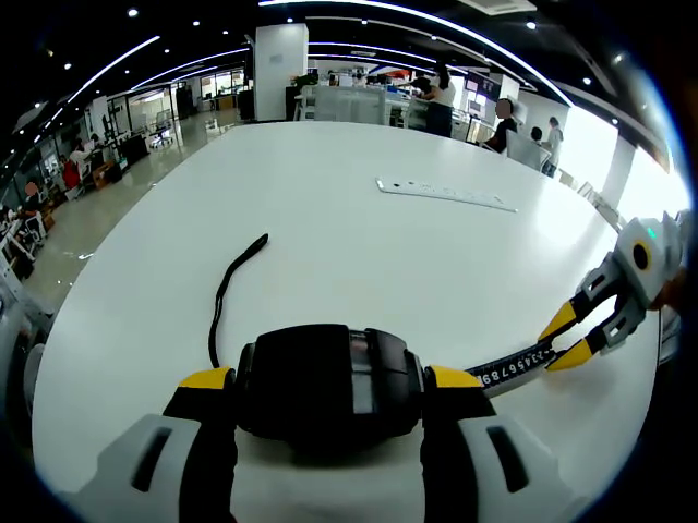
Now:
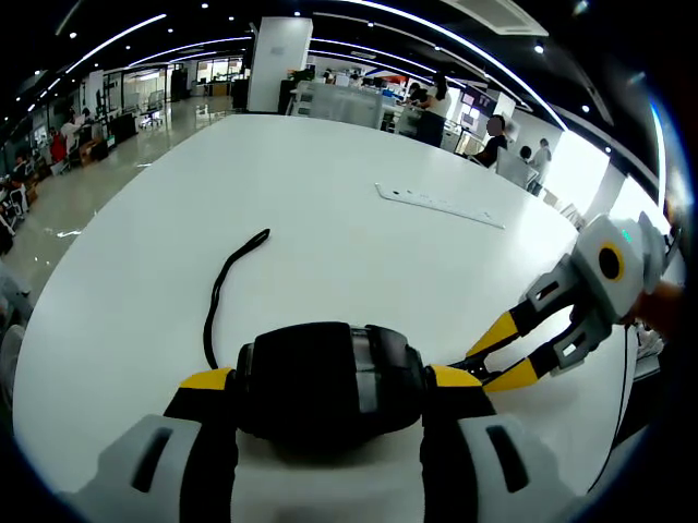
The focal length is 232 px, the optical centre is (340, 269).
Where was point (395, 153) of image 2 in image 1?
[403, 147]
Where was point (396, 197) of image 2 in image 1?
[397, 190]
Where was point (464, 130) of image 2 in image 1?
[472, 117]
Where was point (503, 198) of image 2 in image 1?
[517, 182]
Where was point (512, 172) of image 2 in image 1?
[525, 155]
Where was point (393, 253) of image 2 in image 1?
[398, 248]
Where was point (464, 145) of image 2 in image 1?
[475, 133]
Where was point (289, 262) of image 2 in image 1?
[290, 266]
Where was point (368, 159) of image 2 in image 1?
[373, 156]
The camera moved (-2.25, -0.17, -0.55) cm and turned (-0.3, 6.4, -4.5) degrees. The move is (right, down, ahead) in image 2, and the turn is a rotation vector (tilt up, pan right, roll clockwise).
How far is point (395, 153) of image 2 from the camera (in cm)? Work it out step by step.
In image 1: (403, 147)
Lens distortion: too large to triangulate
Estimated depth ~ 58.1 cm
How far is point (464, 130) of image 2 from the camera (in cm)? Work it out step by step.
In image 1: (472, 117)
Lens distortion: too large to triangulate
Estimated depth ~ 279.8 cm
